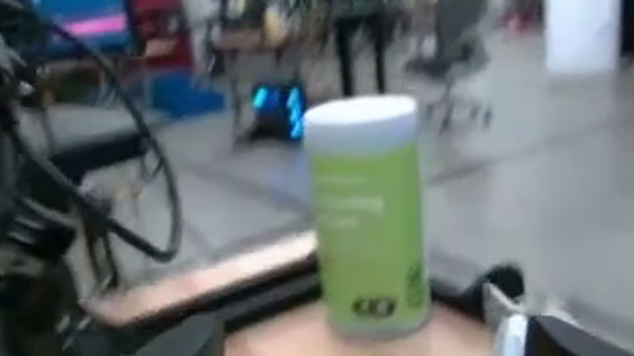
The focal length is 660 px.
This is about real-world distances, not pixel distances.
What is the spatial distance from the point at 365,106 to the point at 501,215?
3.010 m

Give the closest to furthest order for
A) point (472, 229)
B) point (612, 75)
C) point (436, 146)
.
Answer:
point (472, 229) → point (436, 146) → point (612, 75)

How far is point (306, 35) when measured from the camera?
18.111 ft

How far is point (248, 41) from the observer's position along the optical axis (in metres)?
5.947

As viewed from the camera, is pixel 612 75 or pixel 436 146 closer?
pixel 436 146

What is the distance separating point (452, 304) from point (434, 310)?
20 millimetres

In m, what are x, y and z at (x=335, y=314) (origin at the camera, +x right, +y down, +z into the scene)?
(0.017, 0.133, 0.629)

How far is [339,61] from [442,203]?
2.166 m

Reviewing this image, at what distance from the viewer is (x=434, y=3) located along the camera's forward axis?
218.52 inches

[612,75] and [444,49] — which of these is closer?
[444,49]

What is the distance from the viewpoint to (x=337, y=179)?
1.896 feet

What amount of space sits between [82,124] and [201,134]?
16.269ft

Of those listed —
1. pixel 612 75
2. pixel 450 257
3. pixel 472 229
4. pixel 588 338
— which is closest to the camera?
pixel 588 338

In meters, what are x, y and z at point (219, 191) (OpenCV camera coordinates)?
(-0.639, 0.092, 4.321)

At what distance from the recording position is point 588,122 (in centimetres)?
511.2

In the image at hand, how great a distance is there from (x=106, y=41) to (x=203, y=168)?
404.3 cm

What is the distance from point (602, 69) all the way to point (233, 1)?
130.99 inches

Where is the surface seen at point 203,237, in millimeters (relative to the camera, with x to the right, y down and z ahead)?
(-606, 323, 3495)

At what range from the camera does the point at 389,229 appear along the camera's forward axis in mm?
585

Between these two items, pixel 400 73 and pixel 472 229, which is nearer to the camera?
pixel 472 229

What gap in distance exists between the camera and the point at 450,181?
4.114 metres

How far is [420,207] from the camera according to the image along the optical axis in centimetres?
60.8

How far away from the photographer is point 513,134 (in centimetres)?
503.8
